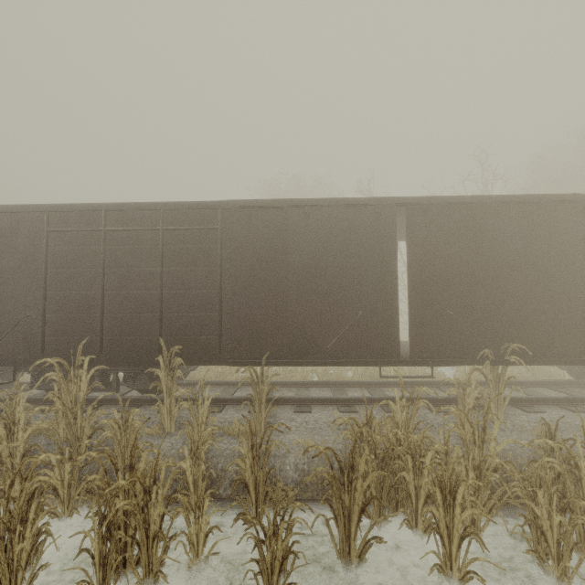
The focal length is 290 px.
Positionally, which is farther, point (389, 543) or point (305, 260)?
point (305, 260)

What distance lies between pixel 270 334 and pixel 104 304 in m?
3.78

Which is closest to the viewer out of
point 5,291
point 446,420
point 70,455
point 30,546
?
point 30,546

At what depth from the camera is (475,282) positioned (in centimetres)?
635

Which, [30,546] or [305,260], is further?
[305,260]

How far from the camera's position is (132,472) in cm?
356

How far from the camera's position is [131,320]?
6.53 metres

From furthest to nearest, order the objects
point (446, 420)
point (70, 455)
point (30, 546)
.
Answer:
1. point (446, 420)
2. point (70, 455)
3. point (30, 546)

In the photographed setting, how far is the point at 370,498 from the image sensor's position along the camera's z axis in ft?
11.9

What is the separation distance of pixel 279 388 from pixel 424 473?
528 centimetres

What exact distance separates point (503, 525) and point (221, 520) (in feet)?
13.8

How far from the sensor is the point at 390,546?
4156 mm

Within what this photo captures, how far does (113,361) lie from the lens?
6492 mm

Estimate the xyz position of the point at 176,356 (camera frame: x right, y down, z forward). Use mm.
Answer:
(-2554, 1403, 6461)

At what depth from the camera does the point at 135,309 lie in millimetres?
6539

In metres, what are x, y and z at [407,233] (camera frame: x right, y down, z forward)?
(2.53, -1.30, 6.45)

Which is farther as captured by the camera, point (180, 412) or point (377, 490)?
point (180, 412)

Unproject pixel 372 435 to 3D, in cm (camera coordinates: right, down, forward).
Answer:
(116, 207, 424)

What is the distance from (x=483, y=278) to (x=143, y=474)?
7.07 meters

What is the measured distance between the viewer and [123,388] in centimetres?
856

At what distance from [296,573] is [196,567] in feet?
4.21

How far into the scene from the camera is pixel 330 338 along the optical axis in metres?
6.37
